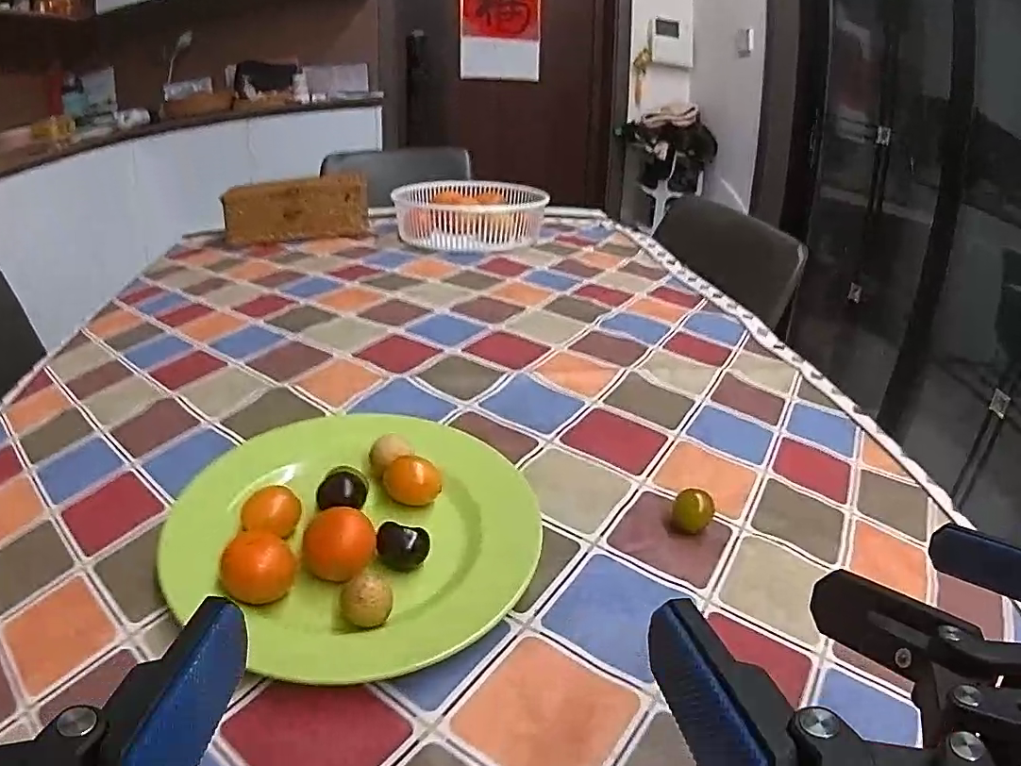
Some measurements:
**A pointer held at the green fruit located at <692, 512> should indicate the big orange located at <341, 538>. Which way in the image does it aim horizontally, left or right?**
left

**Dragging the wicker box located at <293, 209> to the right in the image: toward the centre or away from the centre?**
toward the centre

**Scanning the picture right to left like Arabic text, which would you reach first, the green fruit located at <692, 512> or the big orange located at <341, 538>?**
the green fruit

